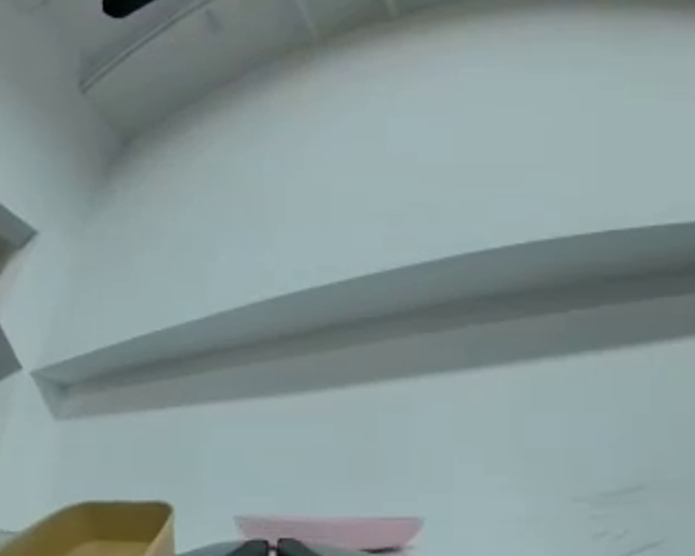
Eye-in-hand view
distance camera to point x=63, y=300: 1.11 m.
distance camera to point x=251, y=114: 1.43 m.
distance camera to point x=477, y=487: 0.53 m.
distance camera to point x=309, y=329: 0.83 m.
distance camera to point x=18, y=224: 1.19 m.
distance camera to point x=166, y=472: 0.69 m.
